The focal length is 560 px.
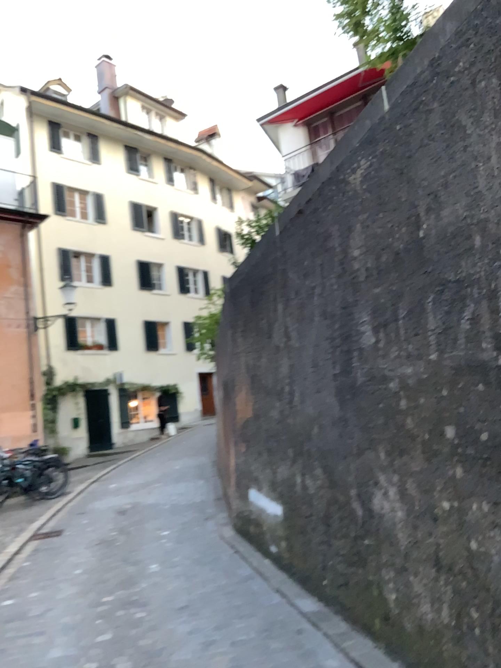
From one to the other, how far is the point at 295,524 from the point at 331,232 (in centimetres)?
214

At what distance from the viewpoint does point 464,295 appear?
93.7 inches

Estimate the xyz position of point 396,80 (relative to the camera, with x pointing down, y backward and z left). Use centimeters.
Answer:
(-129, -294, -77)

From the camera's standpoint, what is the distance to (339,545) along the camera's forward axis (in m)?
3.42

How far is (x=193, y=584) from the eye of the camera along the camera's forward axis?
14.6ft

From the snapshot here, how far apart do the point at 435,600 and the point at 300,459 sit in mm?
1651

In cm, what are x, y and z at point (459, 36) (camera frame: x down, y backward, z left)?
(-125, -242, -91)

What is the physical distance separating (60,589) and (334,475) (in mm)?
2689

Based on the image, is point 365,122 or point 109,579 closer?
point 365,122

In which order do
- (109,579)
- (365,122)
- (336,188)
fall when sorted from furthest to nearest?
1. (109,579)
2. (336,188)
3. (365,122)

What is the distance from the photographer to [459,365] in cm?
240

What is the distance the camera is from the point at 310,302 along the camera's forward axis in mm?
3938

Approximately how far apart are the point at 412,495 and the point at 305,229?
2125 mm

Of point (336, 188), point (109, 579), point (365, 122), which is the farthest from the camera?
point (109, 579)

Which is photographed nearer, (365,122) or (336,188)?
(365,122)

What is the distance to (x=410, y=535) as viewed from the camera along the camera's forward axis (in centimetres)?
269

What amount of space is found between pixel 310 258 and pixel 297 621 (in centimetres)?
241

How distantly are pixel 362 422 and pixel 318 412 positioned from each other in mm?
598

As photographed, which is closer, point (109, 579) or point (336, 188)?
point (336, 188)

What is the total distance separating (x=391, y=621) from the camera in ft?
9.27

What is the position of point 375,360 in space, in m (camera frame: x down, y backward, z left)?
(0.18, -3.08, -0.69)

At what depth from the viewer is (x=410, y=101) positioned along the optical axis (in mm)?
2805

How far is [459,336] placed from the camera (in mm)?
2400
